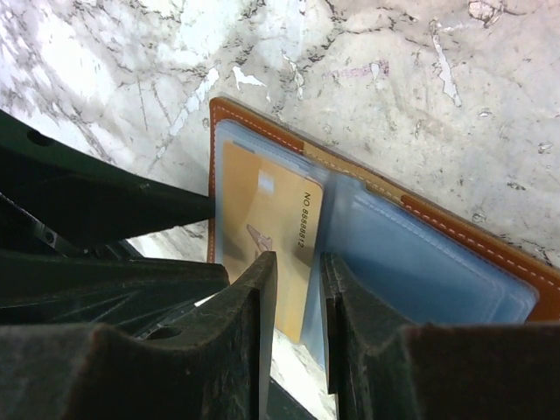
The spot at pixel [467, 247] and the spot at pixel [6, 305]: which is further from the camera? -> the spot at pixel [6, 305]
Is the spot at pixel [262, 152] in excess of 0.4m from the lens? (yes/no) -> no
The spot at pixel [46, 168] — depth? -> approximately 0.155m
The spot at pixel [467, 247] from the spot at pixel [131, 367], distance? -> approximately 0.099m
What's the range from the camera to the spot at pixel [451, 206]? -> approximately 0.112m
